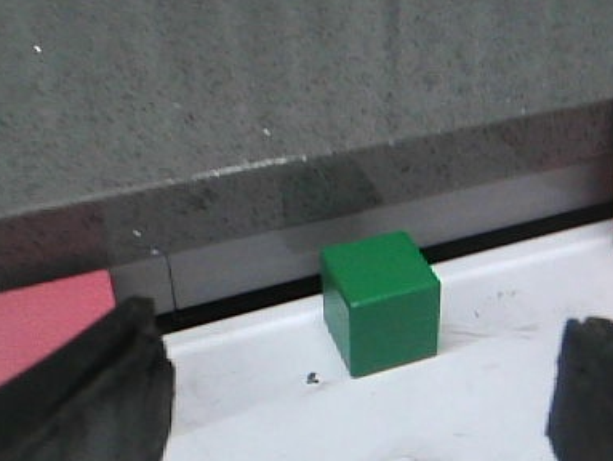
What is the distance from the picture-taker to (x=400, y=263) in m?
0.399

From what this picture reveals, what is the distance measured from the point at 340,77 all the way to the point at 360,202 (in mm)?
91

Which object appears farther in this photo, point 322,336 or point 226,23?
point 226,23

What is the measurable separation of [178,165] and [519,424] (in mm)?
208

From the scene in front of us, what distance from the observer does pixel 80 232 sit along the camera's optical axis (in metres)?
0.387

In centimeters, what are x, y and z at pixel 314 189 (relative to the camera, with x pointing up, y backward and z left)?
(2.1, -41.3, -0.4)

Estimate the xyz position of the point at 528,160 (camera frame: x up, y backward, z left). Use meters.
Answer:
(0.040, -0.447, -0.129)

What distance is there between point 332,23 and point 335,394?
0.897 feet

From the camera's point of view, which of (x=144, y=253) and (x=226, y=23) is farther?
(x=226, y=23)

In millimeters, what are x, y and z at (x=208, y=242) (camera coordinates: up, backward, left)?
(-6, -413, 50)

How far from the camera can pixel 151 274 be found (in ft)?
1.362

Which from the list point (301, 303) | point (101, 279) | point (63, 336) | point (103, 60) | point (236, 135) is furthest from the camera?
point (103, 60)

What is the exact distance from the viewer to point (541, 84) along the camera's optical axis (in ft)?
1.501

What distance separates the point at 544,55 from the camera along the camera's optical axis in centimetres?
49.0

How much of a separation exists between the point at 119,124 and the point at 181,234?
0.250 feet

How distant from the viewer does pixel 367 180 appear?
1.376ft

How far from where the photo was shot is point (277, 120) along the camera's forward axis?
1.412 feet

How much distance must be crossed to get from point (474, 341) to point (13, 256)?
234 mm

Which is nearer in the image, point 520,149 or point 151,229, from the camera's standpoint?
point 151,229

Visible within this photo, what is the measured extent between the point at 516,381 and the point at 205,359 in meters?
0.160

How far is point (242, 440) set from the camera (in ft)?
1.237

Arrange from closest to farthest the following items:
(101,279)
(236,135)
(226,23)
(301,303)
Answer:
(101,279), (236,135), (301,303), (226,23)

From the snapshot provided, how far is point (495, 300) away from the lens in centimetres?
44.5
